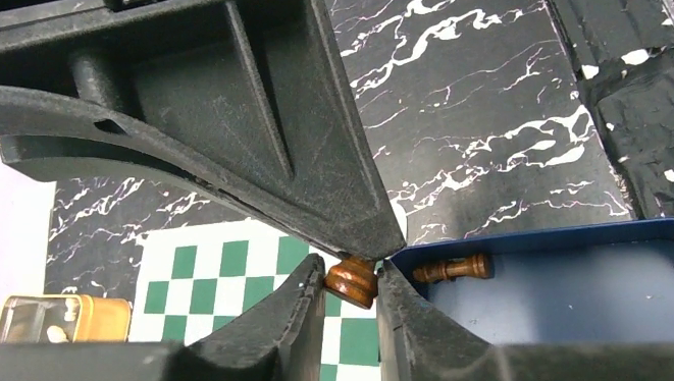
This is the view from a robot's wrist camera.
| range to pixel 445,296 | 31.6 cm |
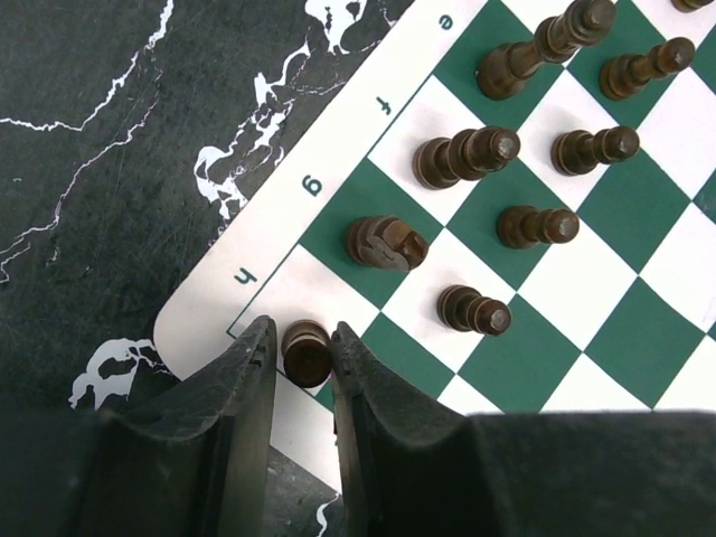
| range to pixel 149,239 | 14.7 cm |
